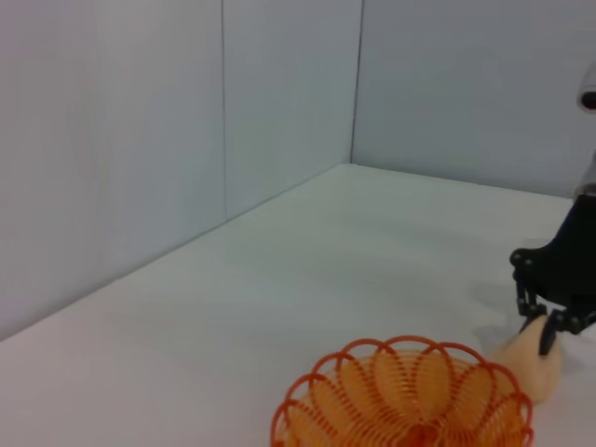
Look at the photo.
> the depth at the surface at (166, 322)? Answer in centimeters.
About 51.8 cm
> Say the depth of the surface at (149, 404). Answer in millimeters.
About 415 mm
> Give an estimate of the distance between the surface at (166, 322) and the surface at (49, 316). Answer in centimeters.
About 11.1 cm
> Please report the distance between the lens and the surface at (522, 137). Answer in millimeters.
About 911 mm
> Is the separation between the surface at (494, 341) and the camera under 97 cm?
Yep
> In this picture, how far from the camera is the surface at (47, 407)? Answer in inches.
About 16.1 in
